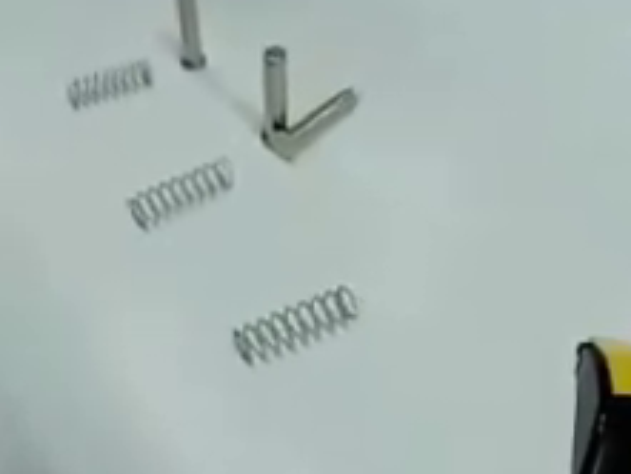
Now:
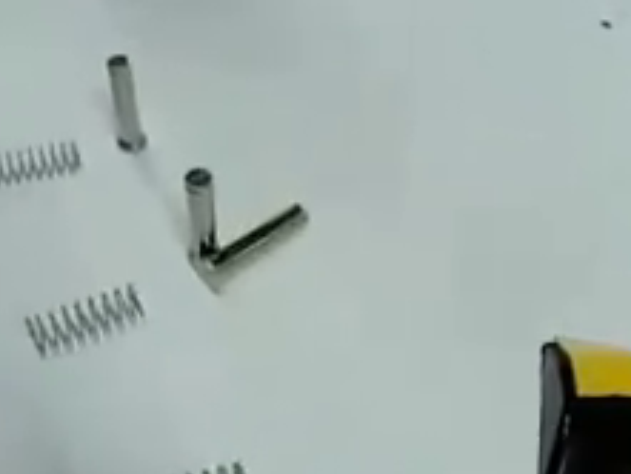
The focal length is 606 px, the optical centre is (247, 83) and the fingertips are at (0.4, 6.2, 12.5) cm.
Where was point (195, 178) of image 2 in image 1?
[272, 54]
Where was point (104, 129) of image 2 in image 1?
[168, 55]
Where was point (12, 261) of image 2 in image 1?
[102, 161]
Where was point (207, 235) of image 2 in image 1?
[279, 113]
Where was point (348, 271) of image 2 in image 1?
[400, 135]
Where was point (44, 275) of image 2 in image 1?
[134, 166]
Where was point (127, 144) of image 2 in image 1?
[190, 63]
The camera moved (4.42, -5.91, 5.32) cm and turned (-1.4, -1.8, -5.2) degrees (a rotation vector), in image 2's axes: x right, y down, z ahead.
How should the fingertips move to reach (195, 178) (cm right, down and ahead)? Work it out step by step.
Same point in image 1: (272, 54)
Lens distortion: small
Without the rotation = (272, 54) rotated by (1.4, 1.8, 5.2) degrees = (294, 42)
Disparity in y = 42 − 178 = -136 px
Pixels from centre = 42 − 83 = -41 px
Depth = (focal length × move down − pixels from centre × move ahead) ÷ disparity = (606 × (-5.91) − (-41) × 5.32) ÷ (-136) = (-3581.46 − (-218.12)) ÷ (-136) = -3363.34 ÷ (-136) = 24.7 cm
Right of the camera = (x − centre x) × depth ÷ focal length = (195 − 247) × 24.7 ÷ 606 = -2.1 cm
Down from the camera = (y − centre y) × depth ÷ focal length = (178 − 83) × 24.7 ÷ 606 = 3.9 cm
Offset = (right, down, depth) − fingertips = (-2.1, 3.9, 24.7) − (0.4, 6.2, 12.5) = (-2.5, -2.3, 12.2) cm
Between the fingers? no
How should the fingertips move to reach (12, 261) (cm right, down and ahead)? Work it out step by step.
Same point in image 1: (102, 161)
Lens distortion: too large to triangulate
Depth by eye ≈ 27.1 cm
Right of the camera ≈ -11.5 cm
Down from the camera ≈ 8.7 cm
Offset = (right, down, depth) − fingertips = (-11.5, 8.7, 27.1) − (0.4, 6.2, 12.5) = (-11.9, 2.5, 14.6) cm
Between the fingers? no
